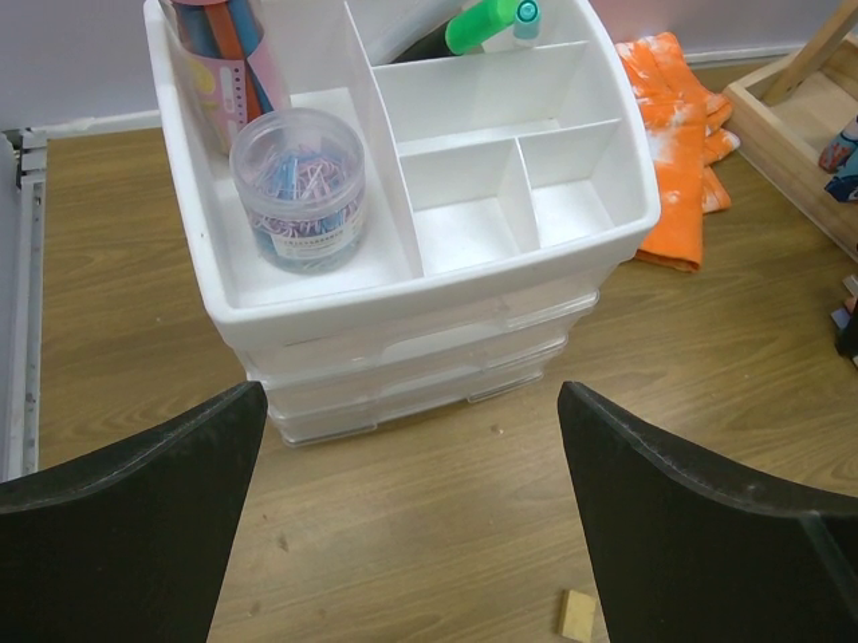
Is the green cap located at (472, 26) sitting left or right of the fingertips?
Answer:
Should be right.
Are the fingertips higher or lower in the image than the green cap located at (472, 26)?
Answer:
The fingertips are lower in the image.
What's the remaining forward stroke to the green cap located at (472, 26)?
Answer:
Close to 20.0 centimeters.
